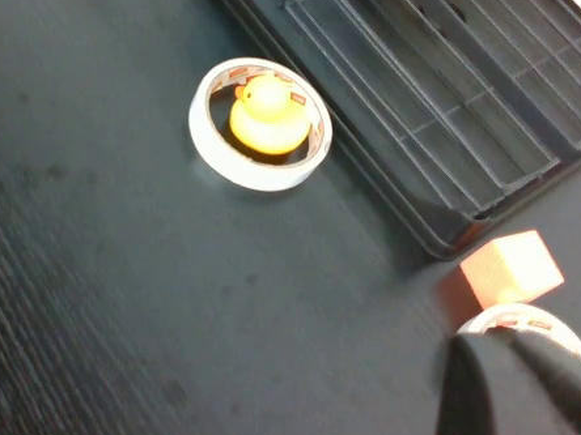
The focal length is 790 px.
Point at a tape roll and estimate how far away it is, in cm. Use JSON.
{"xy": [259, 177], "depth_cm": 49.0}
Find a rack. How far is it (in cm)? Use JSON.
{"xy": [459, 72], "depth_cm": 60.2}
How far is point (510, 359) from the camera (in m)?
0.10
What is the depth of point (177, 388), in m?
0.42
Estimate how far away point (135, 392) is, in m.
0.41
